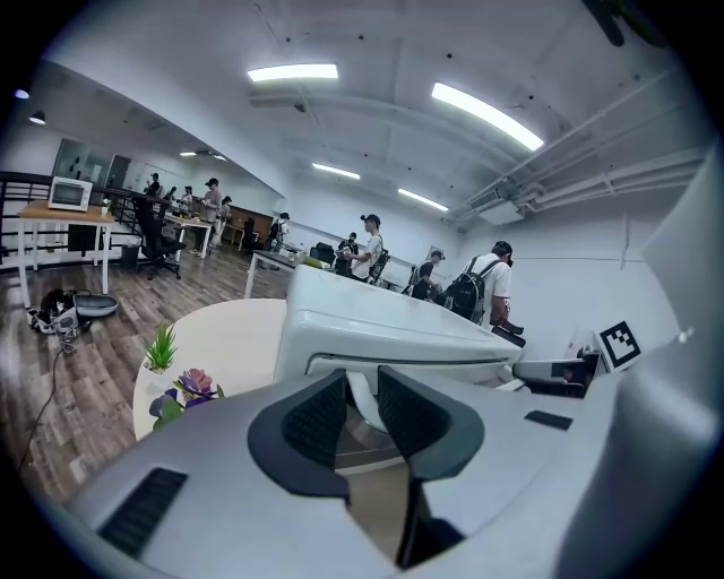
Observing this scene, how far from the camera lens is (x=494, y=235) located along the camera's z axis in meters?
3.260

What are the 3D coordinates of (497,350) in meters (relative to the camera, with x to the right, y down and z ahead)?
(0.200, 0.094, 0.201)

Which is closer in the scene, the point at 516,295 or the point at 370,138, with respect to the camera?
the point at 516,295

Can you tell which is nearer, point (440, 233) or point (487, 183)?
point (487, 183)

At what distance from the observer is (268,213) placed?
15.188ft

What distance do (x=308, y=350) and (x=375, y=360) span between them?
5.1 centimetres

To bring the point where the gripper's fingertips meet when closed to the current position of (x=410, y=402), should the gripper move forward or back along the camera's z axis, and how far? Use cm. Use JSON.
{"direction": "back", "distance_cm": 3.8}

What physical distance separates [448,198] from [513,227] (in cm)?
182.1

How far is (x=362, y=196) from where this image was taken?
15.611ft

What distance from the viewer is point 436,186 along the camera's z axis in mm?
3668

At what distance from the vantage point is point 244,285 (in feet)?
8.425

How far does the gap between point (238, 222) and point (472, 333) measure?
5.939 meters

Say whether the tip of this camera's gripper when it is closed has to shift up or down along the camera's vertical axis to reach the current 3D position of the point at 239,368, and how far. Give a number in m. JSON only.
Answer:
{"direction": "down", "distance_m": 0.140}

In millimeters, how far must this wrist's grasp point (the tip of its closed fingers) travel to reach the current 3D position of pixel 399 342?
31

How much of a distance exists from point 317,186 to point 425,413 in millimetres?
5792

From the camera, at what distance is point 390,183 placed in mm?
4305

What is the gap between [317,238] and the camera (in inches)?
195.87

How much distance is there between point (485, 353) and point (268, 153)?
509.9 centimetres

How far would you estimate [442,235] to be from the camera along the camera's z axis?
4.713 meters

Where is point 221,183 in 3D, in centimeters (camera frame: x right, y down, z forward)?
(-385.2, -284.2, 355.3)

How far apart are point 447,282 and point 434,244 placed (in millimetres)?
1175

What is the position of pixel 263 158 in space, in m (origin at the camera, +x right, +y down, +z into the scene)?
(-2.304, -3.032, 3.199)

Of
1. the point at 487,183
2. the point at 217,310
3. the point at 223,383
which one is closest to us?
the point at 223,383

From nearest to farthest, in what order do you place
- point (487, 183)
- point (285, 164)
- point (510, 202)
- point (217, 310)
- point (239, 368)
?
point (239, 368) < point (217, 310) < point (510, 202) < point (487, 183) < point (285, 164)

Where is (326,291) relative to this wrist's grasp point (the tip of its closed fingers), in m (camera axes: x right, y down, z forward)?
(-0.045, -0.047, 0.079)

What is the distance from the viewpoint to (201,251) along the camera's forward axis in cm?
289.9

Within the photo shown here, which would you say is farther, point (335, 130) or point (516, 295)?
point (335, 130)
